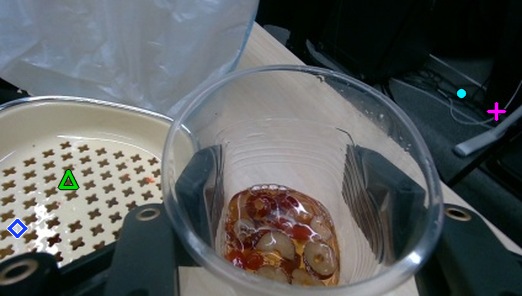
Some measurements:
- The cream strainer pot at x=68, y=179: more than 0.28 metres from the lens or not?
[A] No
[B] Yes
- A
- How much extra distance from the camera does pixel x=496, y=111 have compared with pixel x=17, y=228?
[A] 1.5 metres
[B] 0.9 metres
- A
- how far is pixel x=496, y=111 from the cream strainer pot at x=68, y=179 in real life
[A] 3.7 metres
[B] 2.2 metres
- B
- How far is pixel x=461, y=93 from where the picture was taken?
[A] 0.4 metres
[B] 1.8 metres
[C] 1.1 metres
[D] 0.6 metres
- B
